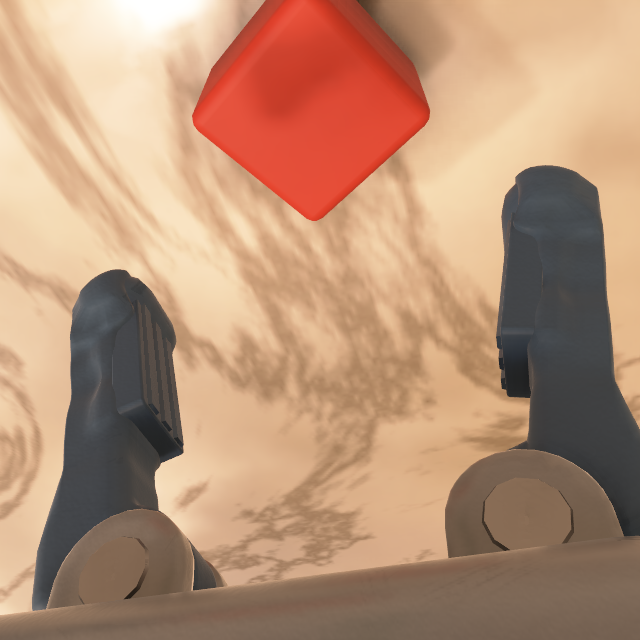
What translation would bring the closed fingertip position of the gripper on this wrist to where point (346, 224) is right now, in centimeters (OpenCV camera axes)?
(1.2, -3.3, 15.4)

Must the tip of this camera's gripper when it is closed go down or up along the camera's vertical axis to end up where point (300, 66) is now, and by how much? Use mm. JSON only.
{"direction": "up", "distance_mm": 67}

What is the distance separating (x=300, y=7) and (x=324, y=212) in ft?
0.23

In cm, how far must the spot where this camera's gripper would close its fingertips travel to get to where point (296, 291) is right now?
18.2

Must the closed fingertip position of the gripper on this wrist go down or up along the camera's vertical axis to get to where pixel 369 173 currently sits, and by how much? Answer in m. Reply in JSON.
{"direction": "up", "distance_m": 0.040}

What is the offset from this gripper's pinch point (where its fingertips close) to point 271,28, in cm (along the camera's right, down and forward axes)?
(-1.5, -7.5, 5.1)

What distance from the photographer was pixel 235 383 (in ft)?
1.16

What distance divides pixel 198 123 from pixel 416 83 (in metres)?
0.08

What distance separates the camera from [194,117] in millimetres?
193

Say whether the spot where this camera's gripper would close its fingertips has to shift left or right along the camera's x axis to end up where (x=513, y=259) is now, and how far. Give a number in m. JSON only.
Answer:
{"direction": "right", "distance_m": 0.031}

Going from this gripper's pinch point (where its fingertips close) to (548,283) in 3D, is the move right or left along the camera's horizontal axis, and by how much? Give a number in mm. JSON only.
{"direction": "right", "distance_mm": 34}

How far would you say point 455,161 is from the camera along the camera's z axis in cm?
25.4

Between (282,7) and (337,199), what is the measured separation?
66mm

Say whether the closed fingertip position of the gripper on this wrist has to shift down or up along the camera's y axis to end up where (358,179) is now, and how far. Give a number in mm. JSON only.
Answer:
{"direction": "up", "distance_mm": 38}

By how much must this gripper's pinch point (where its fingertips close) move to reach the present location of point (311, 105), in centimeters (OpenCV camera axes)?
(-0.4, -5.7, 6.5)

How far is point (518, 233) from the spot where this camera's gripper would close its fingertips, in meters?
0.04

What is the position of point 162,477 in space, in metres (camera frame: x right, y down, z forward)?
(-0.115, 0.115, 0.422)

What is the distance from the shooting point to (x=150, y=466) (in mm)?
99

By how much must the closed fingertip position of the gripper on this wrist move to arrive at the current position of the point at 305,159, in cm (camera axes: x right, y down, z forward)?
(-0.6, -4.3, 7.8)

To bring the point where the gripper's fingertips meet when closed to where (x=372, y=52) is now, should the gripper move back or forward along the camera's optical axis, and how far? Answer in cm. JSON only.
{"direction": "forward", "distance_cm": 5.6}
